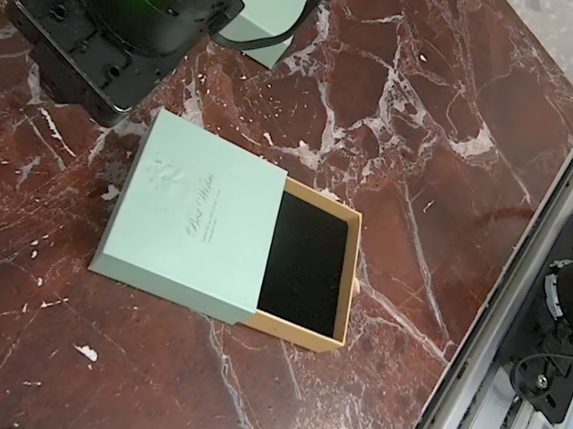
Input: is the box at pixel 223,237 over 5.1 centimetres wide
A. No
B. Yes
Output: B. Yes
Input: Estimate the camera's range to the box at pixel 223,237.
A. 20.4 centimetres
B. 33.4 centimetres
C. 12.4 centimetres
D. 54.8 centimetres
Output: B. 33.4 centimetres
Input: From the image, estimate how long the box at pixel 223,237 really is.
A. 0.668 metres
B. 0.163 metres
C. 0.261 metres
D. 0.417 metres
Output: B. 0.163 metres
